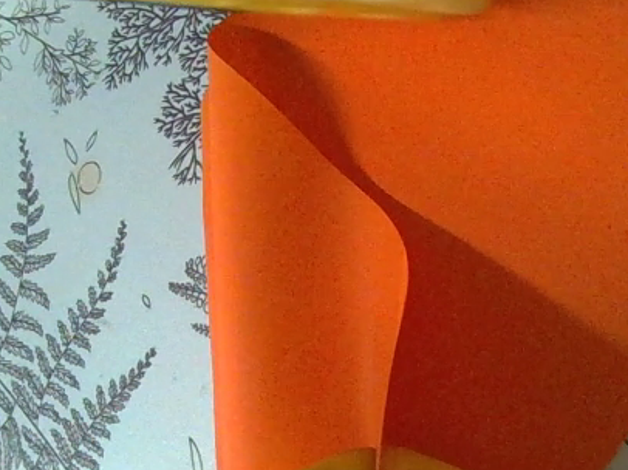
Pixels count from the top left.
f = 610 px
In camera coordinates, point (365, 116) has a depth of 0.104 m.
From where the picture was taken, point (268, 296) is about 0.106 m away.
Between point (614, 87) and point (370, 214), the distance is 0.042 m.
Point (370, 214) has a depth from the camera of 0.100 m.
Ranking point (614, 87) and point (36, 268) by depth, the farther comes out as point (36, 268).
